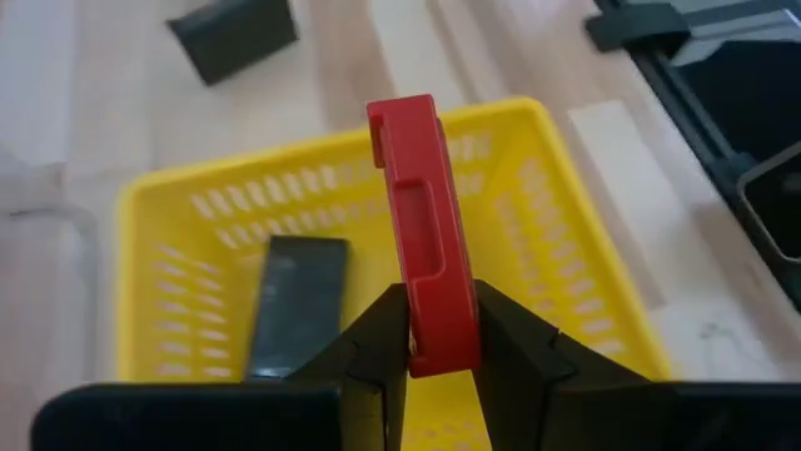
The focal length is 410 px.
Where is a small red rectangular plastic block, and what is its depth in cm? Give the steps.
Location: (409, 148)
Edge pixels: (403, 98), (449, 371)
Apparent size = √((449 - 403)² + (371 - 98)²) = 277 px
Physical size ≈ 6.2 cm
Distance = focal length · physical size / apparent size = 410 · 6.2 / 277 = 9.2 cm
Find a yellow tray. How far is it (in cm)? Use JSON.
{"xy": [204, 211], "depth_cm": 15.7}
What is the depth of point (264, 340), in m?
0.162
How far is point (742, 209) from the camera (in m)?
0.200
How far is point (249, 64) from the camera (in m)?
0.241
